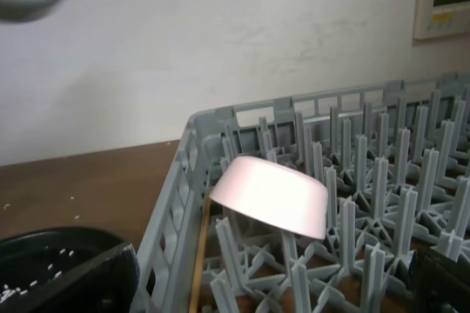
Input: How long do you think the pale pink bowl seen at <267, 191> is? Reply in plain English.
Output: Estimated 0.101 meters.
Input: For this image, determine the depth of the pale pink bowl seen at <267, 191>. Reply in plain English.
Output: It's about 0.236 meters away.
